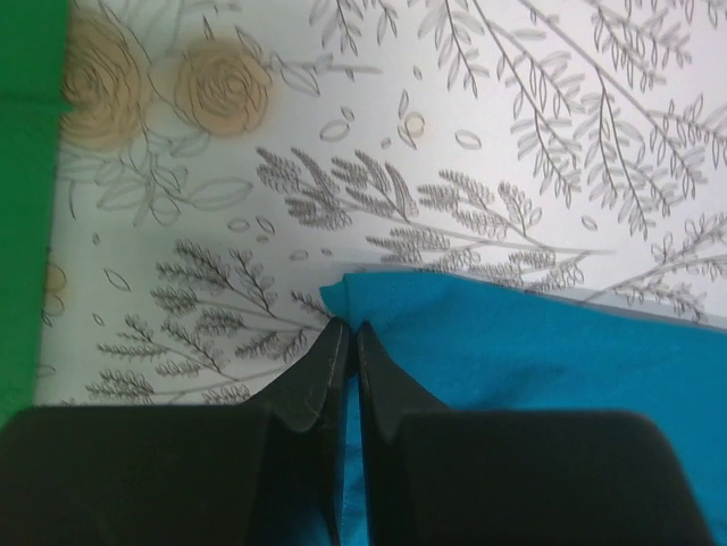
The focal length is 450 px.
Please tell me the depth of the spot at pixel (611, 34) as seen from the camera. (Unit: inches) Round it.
Depth: 5 inches.
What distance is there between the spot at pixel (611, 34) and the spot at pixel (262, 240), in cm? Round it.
Estimated: 12 centimeters.
